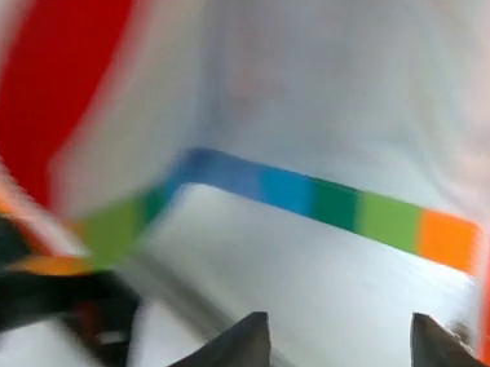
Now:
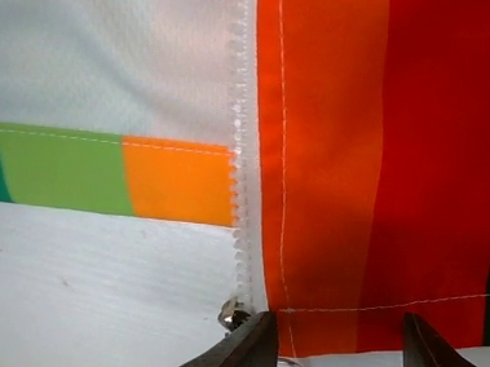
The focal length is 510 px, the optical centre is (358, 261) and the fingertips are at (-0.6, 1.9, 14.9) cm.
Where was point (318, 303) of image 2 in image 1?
out of view
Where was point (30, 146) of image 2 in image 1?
[373, 204]
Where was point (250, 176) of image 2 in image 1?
[486, 246]
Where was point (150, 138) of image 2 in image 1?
[438, 211]
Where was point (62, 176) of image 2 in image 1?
[385, 223]
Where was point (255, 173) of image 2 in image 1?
[489, 245]
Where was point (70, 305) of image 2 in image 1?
[367, 300]
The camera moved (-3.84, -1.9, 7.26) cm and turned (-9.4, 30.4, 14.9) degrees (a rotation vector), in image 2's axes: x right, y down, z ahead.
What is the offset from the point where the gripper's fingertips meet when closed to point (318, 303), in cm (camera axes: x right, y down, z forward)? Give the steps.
In image 1: out of view, so can't triangulate
Depth by eye ≈ 15.0 cm
Right of the camera = (x − centre x) × depth / focal length = (318 − 358) × 15.0 / 510 = -1.2 cm
Down from the camera = (y − centre y) × depth / focal length = (303 − 261) × 15.0 / 510 = 1.2 cm
Offset = (right, down, depth) − fingertips = (-1.2, 1.2, 15.0) − (-0.6, 1.9, 14.9) = (-0.6, -0.7, 0.1) cm
Between the fingers? maybe
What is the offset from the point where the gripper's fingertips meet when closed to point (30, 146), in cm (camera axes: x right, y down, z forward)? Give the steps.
In image 1: (373, 204)
Lens distortion: small, but the shift is too small to rely on once the turn is undone
Depth by eye ≈ 13.4 cm
Right of the camera = (x − centre x) × depth / focal length = (30 − 358) × 13.4 / 510 = -8.6 cm
Down from the camera = (y − centre y) × depth / focal length = (146 − 261) × 13.4 / 510 = -3.0 cm
Offset = (right, down, depth) − fingertips = (-8.6, -3.0, 13.4) − (-0.6, 1.9, 14.9) = (-8.0, -4.9, -1.5) cm
Between the fingers? no
